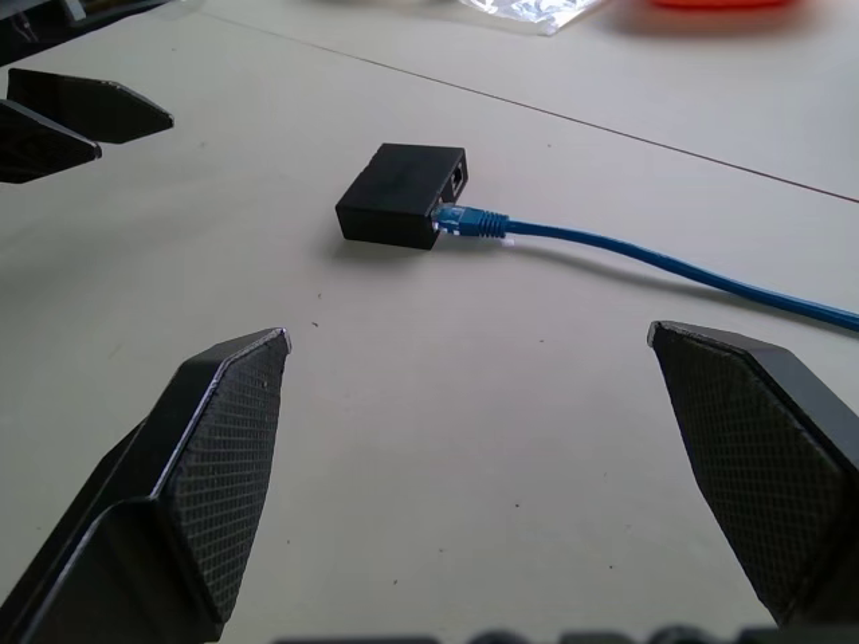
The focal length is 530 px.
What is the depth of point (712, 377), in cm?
8.1
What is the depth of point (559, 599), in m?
0.125
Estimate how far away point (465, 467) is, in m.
0.155
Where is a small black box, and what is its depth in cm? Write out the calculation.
Position in the image: (385, 208)
Edge pixels: (351, 186), (456, 200)
Span in pixels = sqrt((456 - 351)**2 + (200 - 186)**2) = 106 px
Physical span ~ 5.0 cm
Distance = focal length * physical span / span in pixels = 530 * 5.0 / 106 = 25.0 cm
